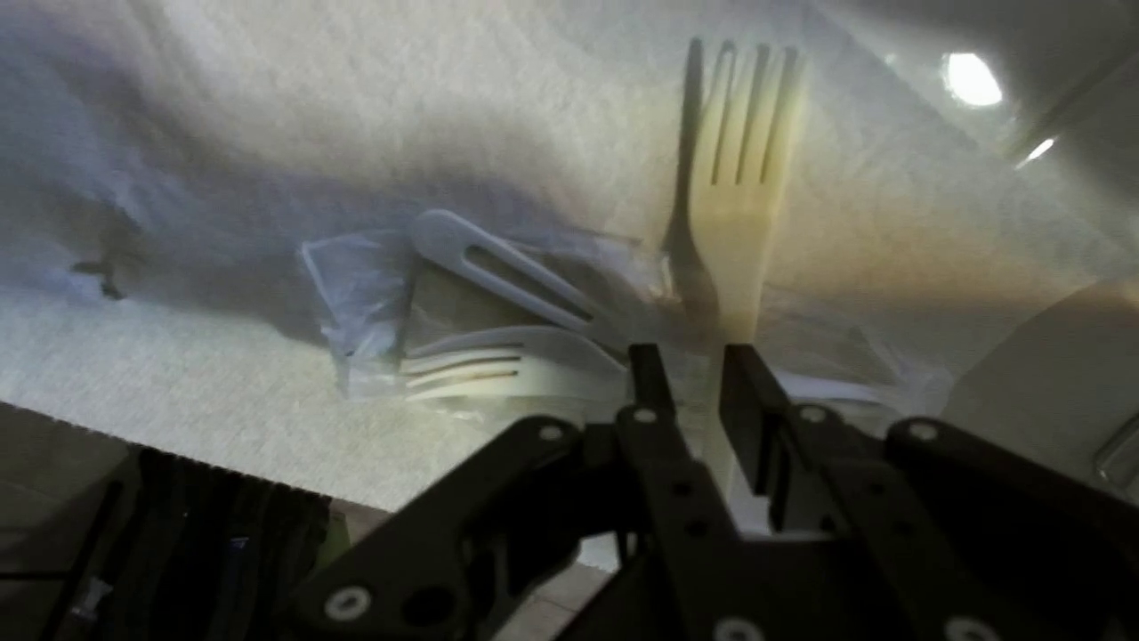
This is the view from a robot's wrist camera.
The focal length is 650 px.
Q: Determine the physical width of the cream fork. Report lengths in inches.
A: 0.8 inches
Q: how big is the cream fork lengthwise
Report lengths in inches.
A: 2.0 inches
